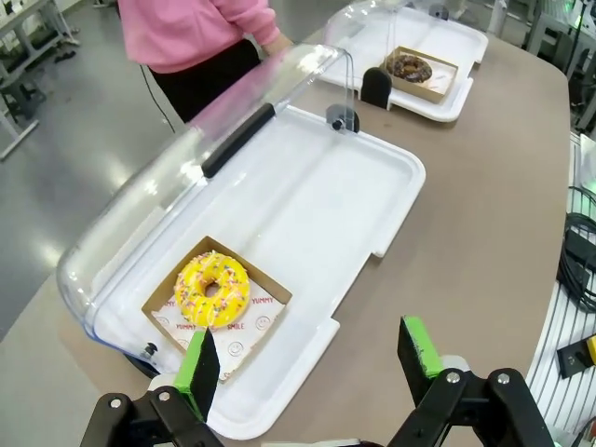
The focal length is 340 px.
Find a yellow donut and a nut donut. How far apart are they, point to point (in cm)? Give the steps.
Yellow donut: at (216, 311), depth ≈ 37.4 cm
Nut donut: at (408, 67), depth ≈ 60.2 cm
Gap across the image ≈ 52.7 cm
Depth gap = 60.2 − 37.4 = 22.8 cm
Total distance = √(gap across the image² + depth gap²) = √(52.7² + 22.8²) = 57.4 cm
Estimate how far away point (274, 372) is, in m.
0.363
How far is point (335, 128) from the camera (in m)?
0.503
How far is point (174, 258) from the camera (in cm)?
44.8
